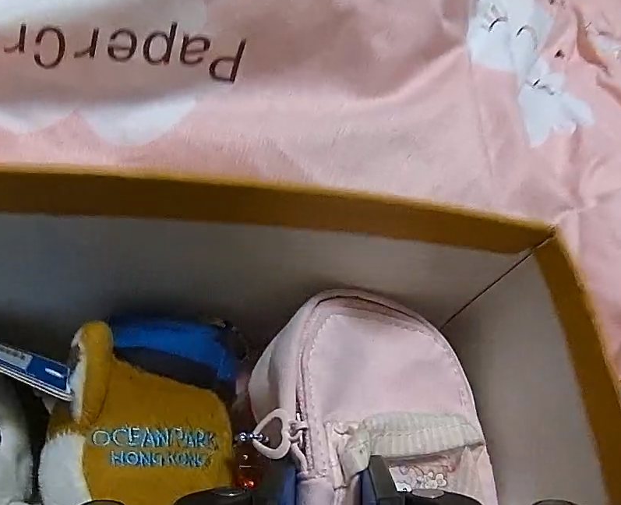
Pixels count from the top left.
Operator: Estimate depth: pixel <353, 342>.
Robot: The camera is 16.4cm from pixel <353, 342>.
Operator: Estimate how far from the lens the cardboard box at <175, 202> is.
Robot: That's 12.8cm.
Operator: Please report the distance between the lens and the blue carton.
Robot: I can't find the blue carton in this picture.
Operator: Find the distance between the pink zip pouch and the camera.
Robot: Looks like 16.0cm.
